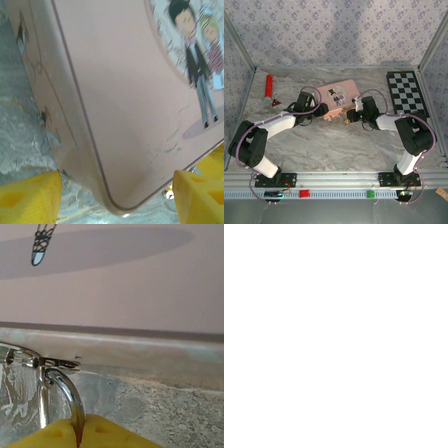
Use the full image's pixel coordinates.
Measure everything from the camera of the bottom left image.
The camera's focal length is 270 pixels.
**Question:** What's the depth to the small silvery hasp near <8, 351> in inches?
**Answer:** 2.8

**Question:** Would you say the surface at <185, 430> lies more than 3.3 inches from where the camera is?
**Answer:** yep

**Question:** depth check: the surface at <122, 383> beyond the surface at <50, 286>?
**Answer:** yep

**Question:** How far is the surface at <94, 224> from me, looking through this camera in inches?
**Answer:** 2.4

**Question:** Of the surface at <85, 270> and the surface at <112, 378>, which sits deeper in the scene?
**Answer:** surface at <112, 378>

**Question:** Now find how far the small silvery hasp near <8, 351> is from the surface at <185, 430>. Use inches.
**Answer:** 3.4

**Question:** What distance separates the surface at <26, 288> from the camera in inches?
**Answer:** 2.5

